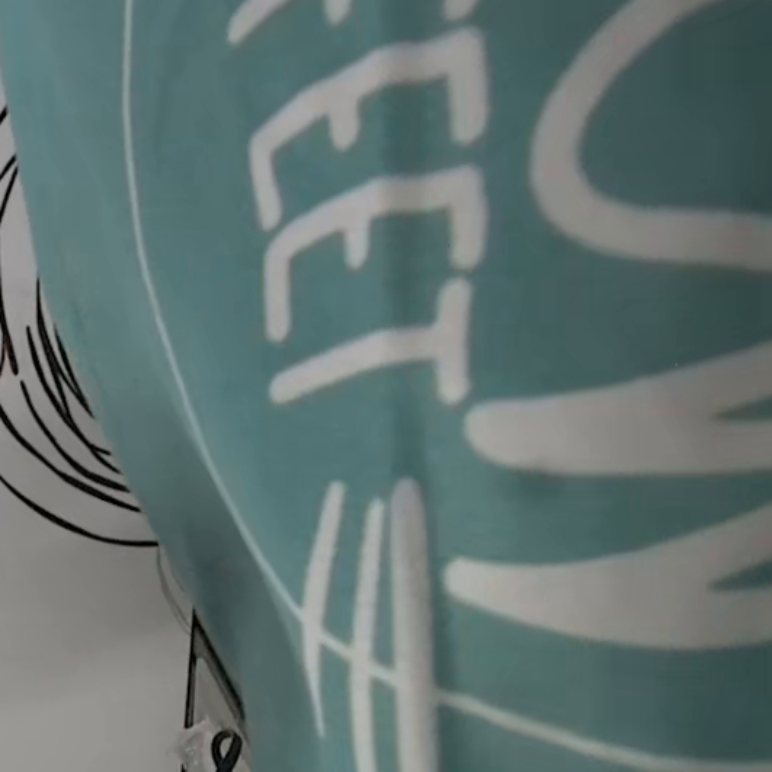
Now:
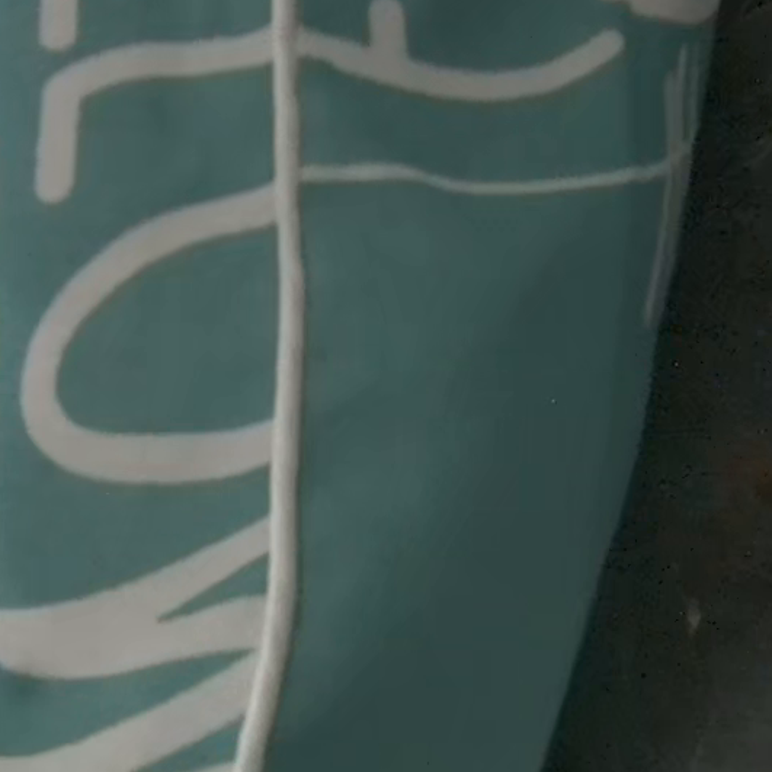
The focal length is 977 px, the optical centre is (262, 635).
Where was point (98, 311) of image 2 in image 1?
[629, 70]
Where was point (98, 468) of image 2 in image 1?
[628, 246]
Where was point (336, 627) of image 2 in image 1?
out of view
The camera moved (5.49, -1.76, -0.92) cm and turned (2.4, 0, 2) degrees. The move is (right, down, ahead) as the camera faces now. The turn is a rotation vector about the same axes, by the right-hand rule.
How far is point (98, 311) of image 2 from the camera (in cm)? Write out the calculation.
In image 1: (629, 70)
Lens distortion: small, but non-square pixels can throw off triangulation
Depth ≈ 11.2 cm
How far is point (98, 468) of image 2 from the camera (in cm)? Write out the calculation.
In image 1: (628, 246)
Lens distortion: small, but non-square pixels can throw off triangulation
Depth ≈ 11.0 cm
